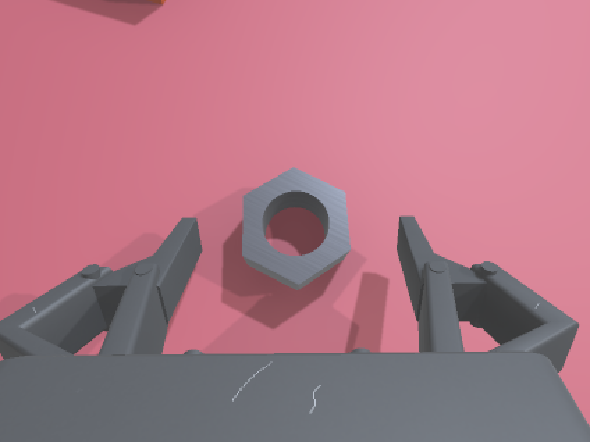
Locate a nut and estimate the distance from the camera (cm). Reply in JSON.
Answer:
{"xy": [288, 198], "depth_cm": 15.3}

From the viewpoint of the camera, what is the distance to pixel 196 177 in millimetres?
169

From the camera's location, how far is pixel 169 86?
181 millimetres

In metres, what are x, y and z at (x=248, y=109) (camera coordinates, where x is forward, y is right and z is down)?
(0.179, -0.021, -0.053)

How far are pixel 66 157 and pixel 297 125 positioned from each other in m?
0.10

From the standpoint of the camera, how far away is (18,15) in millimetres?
190

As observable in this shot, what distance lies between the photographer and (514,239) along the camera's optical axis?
0.16 m

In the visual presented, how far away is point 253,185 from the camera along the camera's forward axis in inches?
6.63

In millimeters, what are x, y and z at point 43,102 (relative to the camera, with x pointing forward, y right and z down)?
(178, -111, -54)

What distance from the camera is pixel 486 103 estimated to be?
182mm

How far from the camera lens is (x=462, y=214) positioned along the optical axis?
6.53 inches

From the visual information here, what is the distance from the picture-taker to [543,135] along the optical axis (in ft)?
0.58
